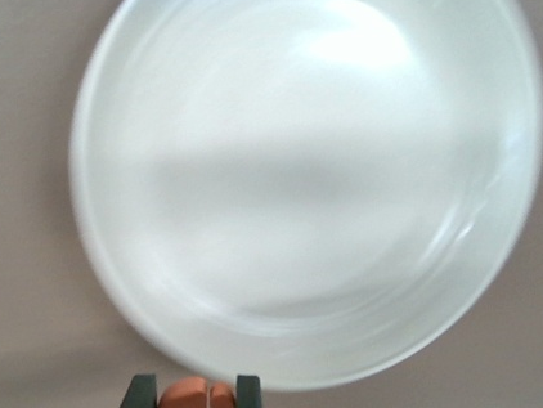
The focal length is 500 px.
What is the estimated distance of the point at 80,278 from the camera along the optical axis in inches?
8.25

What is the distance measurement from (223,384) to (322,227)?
9.7 centimetres

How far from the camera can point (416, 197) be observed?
0.240 m

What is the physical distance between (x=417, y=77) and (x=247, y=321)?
0.132 meters

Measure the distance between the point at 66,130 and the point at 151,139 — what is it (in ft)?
0.114

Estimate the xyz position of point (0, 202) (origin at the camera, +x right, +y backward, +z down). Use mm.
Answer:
(-110, -194, -1)

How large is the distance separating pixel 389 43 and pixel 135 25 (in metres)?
0.107

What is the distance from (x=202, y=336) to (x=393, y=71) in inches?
5.59

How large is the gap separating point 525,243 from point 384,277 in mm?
84

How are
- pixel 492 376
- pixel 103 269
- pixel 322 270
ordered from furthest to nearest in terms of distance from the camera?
pixel 492 376, pixel 322 270, pixel 103 269

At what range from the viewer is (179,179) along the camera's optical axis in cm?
20.7

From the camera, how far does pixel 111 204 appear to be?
0.189 meters

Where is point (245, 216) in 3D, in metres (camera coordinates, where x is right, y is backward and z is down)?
(-0.012, -0.219, 0.006)

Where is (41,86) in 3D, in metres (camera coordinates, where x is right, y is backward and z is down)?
(-0.090, -0.190, -0.046)

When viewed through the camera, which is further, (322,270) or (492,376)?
(492,376)

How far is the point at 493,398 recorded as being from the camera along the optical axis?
0.943ft

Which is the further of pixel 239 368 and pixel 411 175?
pixel 411 175

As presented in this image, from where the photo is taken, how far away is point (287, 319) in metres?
0.233

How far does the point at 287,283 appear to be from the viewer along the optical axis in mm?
231

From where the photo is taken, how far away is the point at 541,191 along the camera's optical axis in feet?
0.872

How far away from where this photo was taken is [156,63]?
0.626 ft

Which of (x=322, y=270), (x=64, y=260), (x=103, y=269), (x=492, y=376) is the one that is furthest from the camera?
(x=492, y=376)

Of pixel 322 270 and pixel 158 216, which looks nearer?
pixel 158 216
